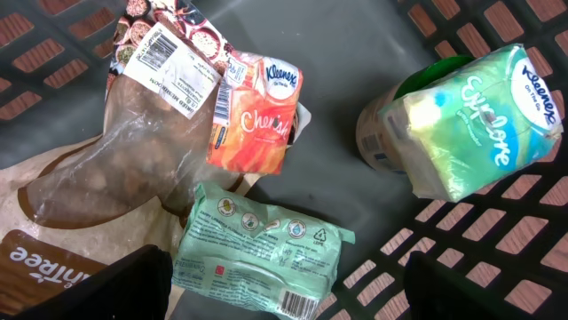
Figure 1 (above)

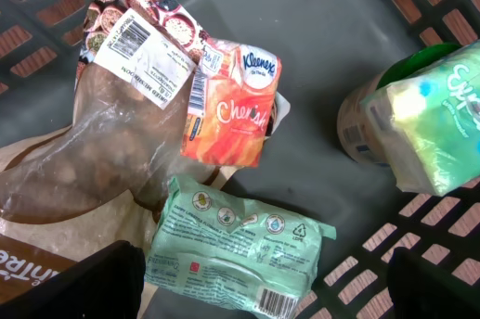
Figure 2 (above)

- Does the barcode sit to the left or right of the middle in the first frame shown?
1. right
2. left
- 2
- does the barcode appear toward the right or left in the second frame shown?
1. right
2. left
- 2
